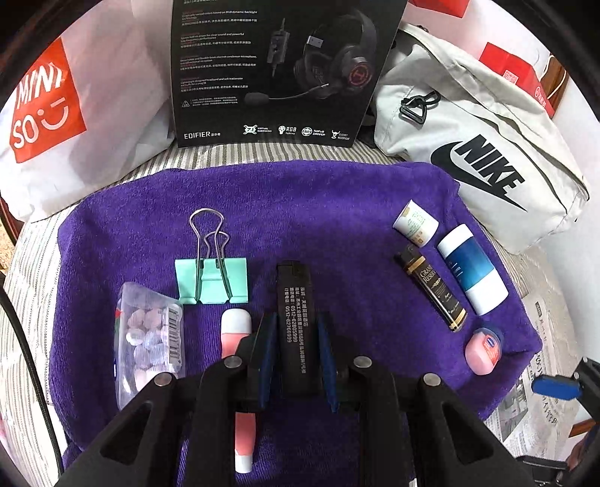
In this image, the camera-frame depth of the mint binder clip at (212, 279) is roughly 4.8 inches.
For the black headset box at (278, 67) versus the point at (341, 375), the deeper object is the black headset box at (278, 67).
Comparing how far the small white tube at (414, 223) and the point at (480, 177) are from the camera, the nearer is the small white tube at (414, 223).
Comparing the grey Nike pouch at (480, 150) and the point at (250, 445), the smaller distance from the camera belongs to the point at (250, 445).
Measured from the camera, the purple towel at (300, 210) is 6.8 inches away.
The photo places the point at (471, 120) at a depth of 6.8 inches.
